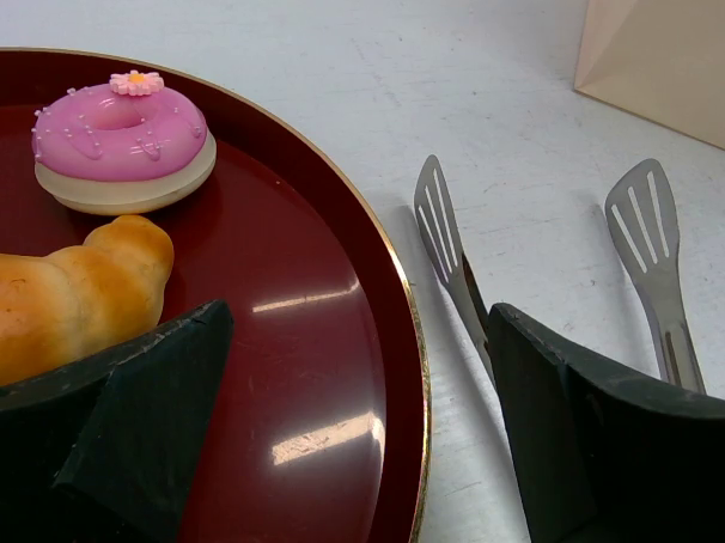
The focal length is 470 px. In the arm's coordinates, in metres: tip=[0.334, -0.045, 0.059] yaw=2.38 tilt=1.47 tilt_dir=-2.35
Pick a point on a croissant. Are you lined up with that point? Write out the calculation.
Croissant: at (78, 300)
Where the gripper would land if it went straight down: (340, 362)
Gap right in the picture ≈ -0.083 m
Gap up in the picture ≈ -0.004 m
Picture right, in the arm's axes = (cos(yaw), sin(yaw)) = (cos(2.38), sin(2.38)) = (-0.724, 0.690)
Picture up, in the arm's axes = (-sin(yaw), cos(yaw)) = (-0.690, -0.724)
Move = gap right · picture right + gap up · picture up = -0.083 · (-0.724, 0.690) + (-0.004) · (-0.690, -0.724) = (0.063, -0.054) m
Target = tip + move = (0.334, -0.045) + (0.063, -0.054) = (0.397, -0.099) m
Distance to move = √(0.063² + (-0.054)²) = 0.083 m
Lined up (within 0.02 m)? 0.083 ≥ 0.02, so no
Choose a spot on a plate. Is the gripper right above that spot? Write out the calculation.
Plate: at (315, 456)
Where the gripper would land if it went straight down: (340, 362)
Gap right in the picture ≈ -0.008 m
Gap up in the picture ≈ -0.035 m
Picture right, in the arm's axes = (cos(yaw), sin(yaw)) = (cos(2.38), sin(2.38)) = (-0.724, 0.690)
Picture up, in the arm's axes = (-sin(yaw), cos(yaw)) = (-0.690, -0.724)
Move = gap right · picture right + gap up · picture up = -0.008 · (-0.724, 0.690) + (-0.035) · (-0.690, -0.724) = (0.030, 0.020) m
Target = tip + move = (0.334, -0.045) + (0.030, 0.020) = (0.364, -0.025) m
Distance to move = √(0.030² + 0.020²) = 0.036 m
Lined up (within 0.02 m)? 0.036 ≥ 0.02, so no
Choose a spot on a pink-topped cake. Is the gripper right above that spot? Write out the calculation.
Pink-topped cake: at (123, 147)
Where the gripper would land if it went straight down: (340, 362)
Gap right in the picture ≈ -0.090 m
Gap up in the picture ≈ 0.063 m
Picture right, in the arm's axes = (cos(yaw), sin(yaw)) = (cos(2.38), sin(2.38)) = (-0.724, 0.690)
Picture up, in the arm's axes = (-sin(yaw), cos(yaw)) = (-0.690, -0.724)
Move = gap right · picture right + gap up · picture up = -0.090 · (-0.724, 0.690) + 0.063 · (-0.690, -0.724) = (0.022, -0.108) m
Target = tip + move = (0.334, -0.045) + (0.022, -0.108) = (0.356, -0.153) m
Distance to move = √(0.022² + (-0.108)²) = 0.110 m
Lined up (within 0.02 m)? 0.110 ≥ 0.02, so no
